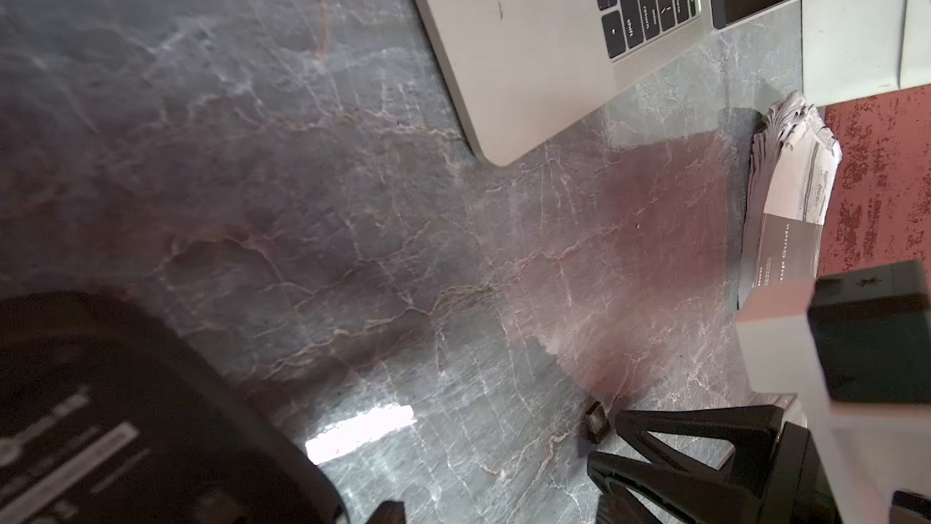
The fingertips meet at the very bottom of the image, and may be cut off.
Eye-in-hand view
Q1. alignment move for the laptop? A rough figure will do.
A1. right 17 mm / up 107 mm

